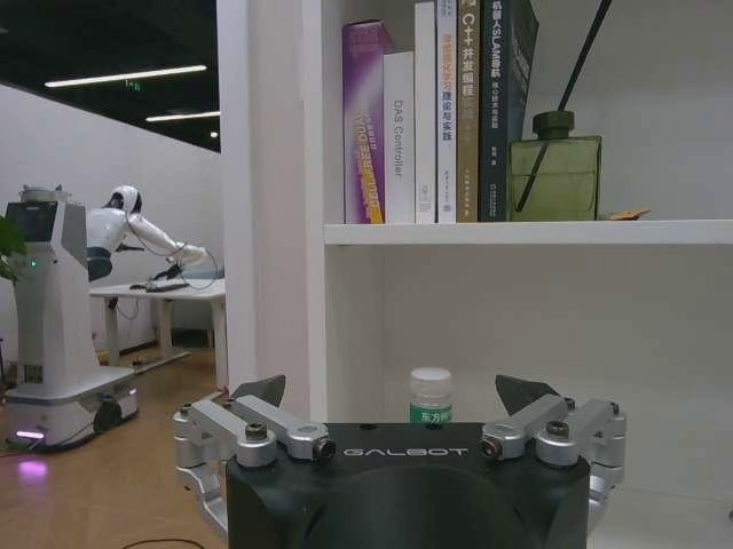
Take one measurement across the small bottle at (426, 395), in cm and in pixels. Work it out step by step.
Real span ≈ 3.5 cm
Opposite edges: (412, 395), (450, 395)
Apparent span = 450 - 412 = 38 px
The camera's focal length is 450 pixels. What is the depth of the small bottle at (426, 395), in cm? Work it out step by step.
Distance = focal length * real span / apparent span = 450 * 3.5 / 38 = 41.4 cm
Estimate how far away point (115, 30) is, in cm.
528.3
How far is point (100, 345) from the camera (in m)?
3.489
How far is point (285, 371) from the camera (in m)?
0.703
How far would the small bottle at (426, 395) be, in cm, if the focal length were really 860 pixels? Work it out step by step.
Distance = focal length * real span / apparent span = 860 * 3.5 / 38 = 79.2 cm
